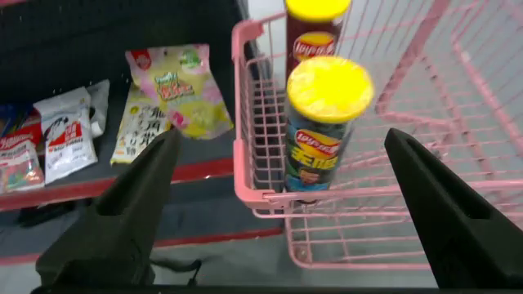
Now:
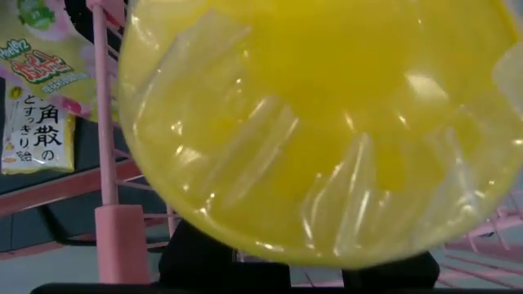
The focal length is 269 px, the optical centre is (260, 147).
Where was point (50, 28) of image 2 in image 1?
[194, 68]
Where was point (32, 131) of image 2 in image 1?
[140, 135]
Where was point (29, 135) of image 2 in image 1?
[137, 137]
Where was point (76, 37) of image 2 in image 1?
[207, 74]
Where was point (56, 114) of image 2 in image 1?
[159, 125]
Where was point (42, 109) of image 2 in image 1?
[149, 122]
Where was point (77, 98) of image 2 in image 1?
[184, 113]
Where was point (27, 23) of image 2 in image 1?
[183, 64]
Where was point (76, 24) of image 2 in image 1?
[210, 67]
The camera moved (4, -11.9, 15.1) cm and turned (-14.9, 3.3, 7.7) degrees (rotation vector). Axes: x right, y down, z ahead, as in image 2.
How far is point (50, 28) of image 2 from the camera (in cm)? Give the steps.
Same point in image 1: (194, 68)
Lens distortion: small
With the camera's turn undone = (194, 68) rotated by (14.9, -3.3, -7.7) degrees = (152, -6)
Shift in x = 152 - 50 = 102 px
Pixels from centre = 152 - 260 = -108 px
Depth = (focal length * move right - pixels from centre * move ahead) / shift = (269 * 4 - (-108) * 15.1) / 102 = (1076 - (-1630.8)) / 102 = 2706.8 / 102 = 26.5 cm
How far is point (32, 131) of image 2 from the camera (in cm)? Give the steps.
Same point in image 1: (140, 135)
Lens distortion: small
With the camera's turn undone = (140, 135) rotated by (14.9, -3.3, -7.7) degrees = (110, 80)
Shift in x = 110 - 32 = 78 px
Pixels from centre = 110 - 260 = -150 px
Depth = (focal length * move right - pixels from centre * move ahead) / shift = (269 * 4 - (-150) * 15.1) / 78 = (1076 - (-2265)) / 78 = 3341 / 78 = 42.8 cm
